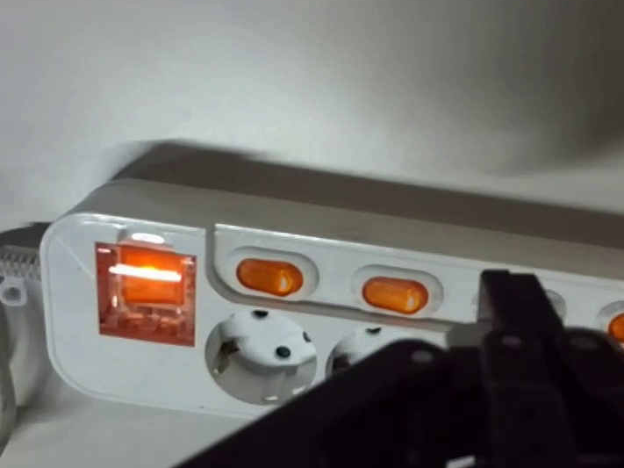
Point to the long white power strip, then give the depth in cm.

<322, 217>, 22.8 centimeters

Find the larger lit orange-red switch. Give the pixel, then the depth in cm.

<147, 298>, 22.5 centimeters

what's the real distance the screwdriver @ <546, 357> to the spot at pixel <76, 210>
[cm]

no screwdriver visible

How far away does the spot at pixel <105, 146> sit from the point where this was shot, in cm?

24.7 centimeters

